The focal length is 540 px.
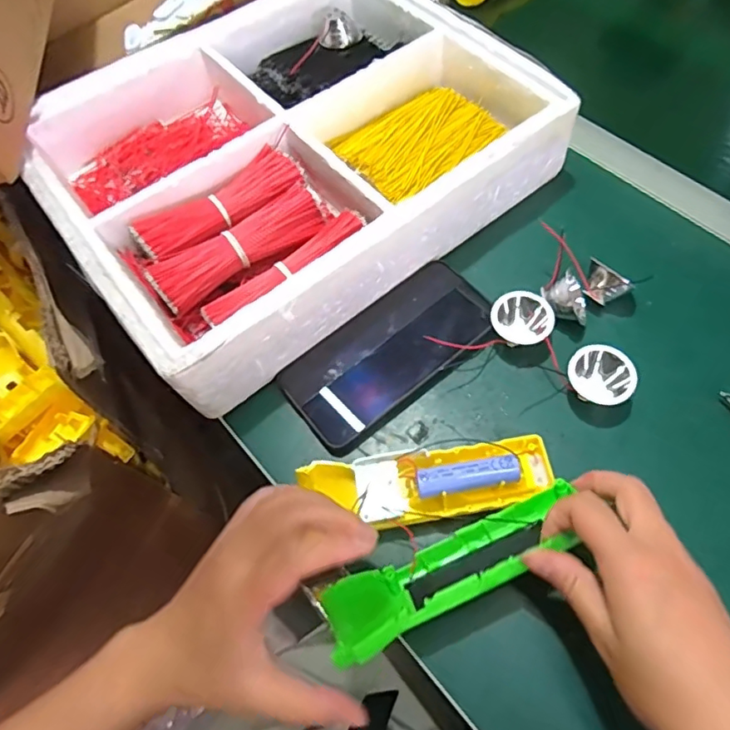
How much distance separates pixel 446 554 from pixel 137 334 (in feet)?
0.776

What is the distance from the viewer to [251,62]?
53.2 cm

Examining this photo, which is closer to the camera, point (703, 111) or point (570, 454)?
point (570, 454)

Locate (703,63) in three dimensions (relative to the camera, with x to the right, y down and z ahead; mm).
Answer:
(825, -734, 1206)

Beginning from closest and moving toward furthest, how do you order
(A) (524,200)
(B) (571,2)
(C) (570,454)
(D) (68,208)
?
(C) (570,454) < (D) (68,208) < (A) (524,200) < (B) (571,2)

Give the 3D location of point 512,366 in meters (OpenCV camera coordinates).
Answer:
(0.113, 0.000, 0.402)

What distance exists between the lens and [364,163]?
1.499ft

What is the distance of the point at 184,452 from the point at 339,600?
0.561m

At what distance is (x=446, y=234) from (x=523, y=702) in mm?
319

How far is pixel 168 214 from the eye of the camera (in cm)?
42.2

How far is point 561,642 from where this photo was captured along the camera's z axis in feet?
1.059

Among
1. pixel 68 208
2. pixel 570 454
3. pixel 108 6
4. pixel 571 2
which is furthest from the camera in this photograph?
pixel 571 2

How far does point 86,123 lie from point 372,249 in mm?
309

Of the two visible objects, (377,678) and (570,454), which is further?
(377,678)

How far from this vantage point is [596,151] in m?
0.484

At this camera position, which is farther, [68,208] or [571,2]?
[571,2]

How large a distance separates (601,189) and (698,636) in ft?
1.204

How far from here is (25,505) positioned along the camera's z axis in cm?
37.0

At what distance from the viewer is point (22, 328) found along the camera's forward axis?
49.6cm

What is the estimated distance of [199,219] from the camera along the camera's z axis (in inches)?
16.56

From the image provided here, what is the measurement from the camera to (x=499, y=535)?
33.5 centimetres

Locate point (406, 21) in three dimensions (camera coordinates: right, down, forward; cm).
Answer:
(4.0, -33.4, 50.2)

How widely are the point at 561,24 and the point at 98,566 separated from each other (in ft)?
4.690
